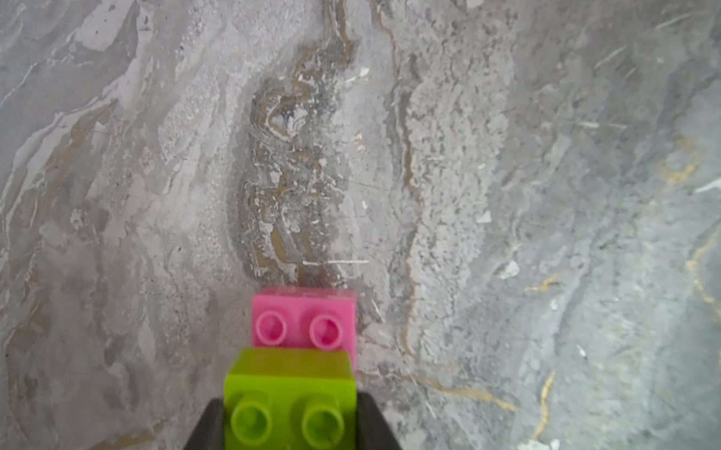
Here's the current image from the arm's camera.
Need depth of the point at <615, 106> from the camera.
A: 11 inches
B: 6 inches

B

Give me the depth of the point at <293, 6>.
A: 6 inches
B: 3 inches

A

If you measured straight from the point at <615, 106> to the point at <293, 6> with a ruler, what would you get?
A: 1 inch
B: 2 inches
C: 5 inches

C

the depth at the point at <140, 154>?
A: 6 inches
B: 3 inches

A

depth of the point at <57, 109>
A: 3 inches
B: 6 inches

B

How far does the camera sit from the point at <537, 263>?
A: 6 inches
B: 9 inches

A

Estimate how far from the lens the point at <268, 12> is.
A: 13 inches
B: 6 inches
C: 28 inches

B

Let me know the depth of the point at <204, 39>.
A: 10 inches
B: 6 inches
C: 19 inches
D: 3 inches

B

